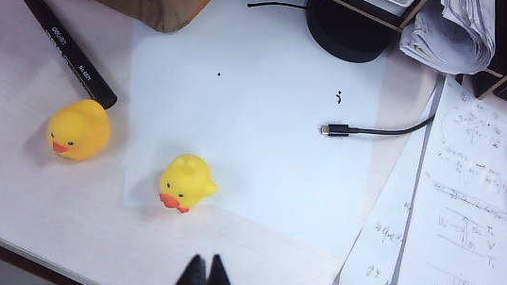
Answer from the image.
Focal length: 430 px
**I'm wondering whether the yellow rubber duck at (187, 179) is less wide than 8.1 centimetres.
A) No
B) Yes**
B) Yes

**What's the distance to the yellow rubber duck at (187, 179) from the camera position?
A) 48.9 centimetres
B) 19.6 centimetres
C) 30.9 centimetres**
C) 30.9 centimetres

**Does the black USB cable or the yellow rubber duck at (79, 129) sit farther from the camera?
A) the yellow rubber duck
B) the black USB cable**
B) the black USB cable

